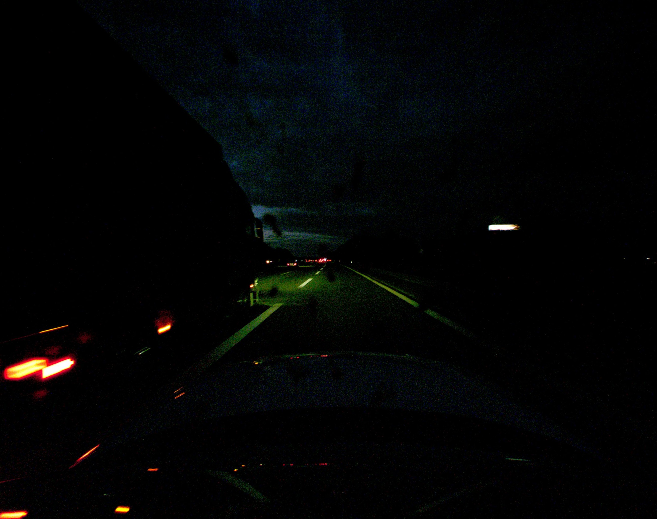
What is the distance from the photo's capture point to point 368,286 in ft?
44.6

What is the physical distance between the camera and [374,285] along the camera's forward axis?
14.0m

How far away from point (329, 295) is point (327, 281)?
21.6ft

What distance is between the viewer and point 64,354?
2371 mm

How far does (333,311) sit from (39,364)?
5762 mm

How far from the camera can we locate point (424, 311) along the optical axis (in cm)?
708

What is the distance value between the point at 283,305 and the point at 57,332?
19.6 feet

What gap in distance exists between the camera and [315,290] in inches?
491

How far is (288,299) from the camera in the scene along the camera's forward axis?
9521 mm

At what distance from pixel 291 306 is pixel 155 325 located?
475 cm

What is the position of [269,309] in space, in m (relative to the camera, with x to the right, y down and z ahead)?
(-1.97, 1.57, 7.59)

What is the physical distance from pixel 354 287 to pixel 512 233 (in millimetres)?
29251

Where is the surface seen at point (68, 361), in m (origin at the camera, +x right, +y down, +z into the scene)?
(-2.55, 0.98, 2.37)

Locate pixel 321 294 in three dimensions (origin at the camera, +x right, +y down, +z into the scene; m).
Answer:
(-0.49, 1.58, 10.70)

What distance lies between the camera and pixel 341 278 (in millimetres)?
19290

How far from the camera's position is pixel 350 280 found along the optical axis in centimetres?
1747

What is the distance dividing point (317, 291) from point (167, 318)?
843 cm

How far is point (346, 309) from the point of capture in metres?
7.46
